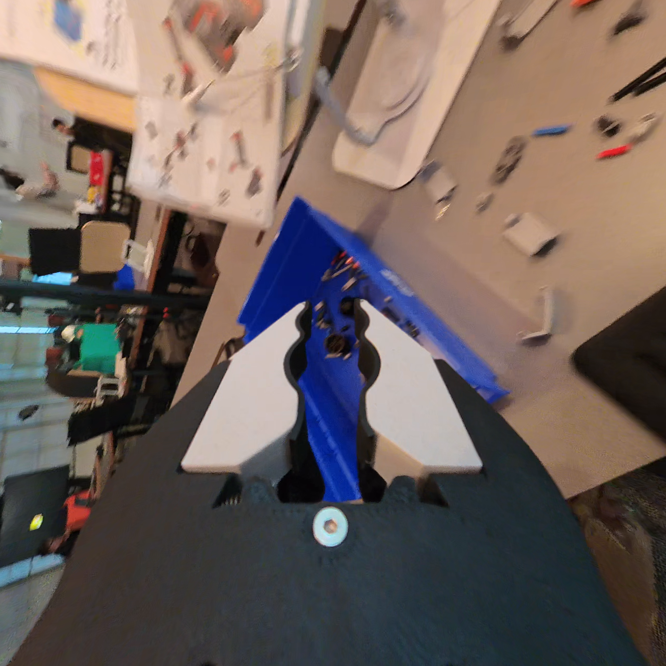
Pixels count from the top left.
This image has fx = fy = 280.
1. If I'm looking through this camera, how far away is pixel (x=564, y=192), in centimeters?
23.1
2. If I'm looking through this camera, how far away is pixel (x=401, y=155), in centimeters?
34.0
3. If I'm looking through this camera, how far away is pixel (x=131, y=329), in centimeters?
221.5
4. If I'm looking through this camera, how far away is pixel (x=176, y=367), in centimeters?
253.1
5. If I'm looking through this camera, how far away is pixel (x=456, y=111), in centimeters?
29.7
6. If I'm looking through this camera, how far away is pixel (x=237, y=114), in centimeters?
23.1
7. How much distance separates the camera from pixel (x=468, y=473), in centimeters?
6.2
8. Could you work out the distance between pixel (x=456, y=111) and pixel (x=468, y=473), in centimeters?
37.0
